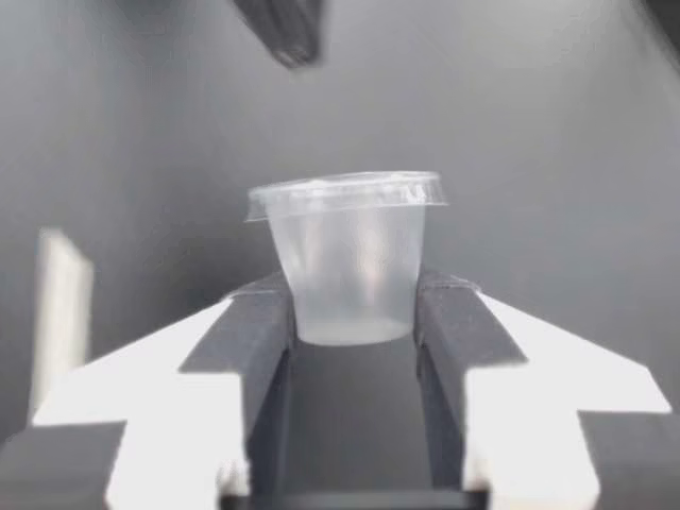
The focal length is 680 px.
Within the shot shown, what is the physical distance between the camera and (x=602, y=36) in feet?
1.208

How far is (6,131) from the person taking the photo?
0.951ft

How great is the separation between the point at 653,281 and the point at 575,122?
3.52 inches

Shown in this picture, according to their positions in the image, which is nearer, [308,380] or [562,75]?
[308,380]

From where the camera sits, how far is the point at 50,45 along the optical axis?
0.316 m

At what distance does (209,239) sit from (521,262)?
0.129 m

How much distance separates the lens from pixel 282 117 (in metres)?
0.311

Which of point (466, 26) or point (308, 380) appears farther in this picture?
point (466, 26)

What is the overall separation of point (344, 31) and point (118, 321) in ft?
0.605

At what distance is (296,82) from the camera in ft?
1.059

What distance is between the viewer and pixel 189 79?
31.6cm

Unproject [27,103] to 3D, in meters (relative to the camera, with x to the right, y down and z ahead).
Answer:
(-0.147, -0.065, 0.298)

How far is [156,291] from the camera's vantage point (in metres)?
0.261

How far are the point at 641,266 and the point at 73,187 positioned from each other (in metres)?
0.242

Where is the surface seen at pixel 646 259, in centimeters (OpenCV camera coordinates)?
(12.4, 0.4, 29.3)

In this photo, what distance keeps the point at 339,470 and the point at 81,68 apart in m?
0.216

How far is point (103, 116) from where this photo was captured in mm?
300

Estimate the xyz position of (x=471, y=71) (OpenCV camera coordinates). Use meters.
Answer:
(0.055, -0.091, 0.341)

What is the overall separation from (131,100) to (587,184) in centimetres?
21.1

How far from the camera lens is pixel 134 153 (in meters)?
0.292
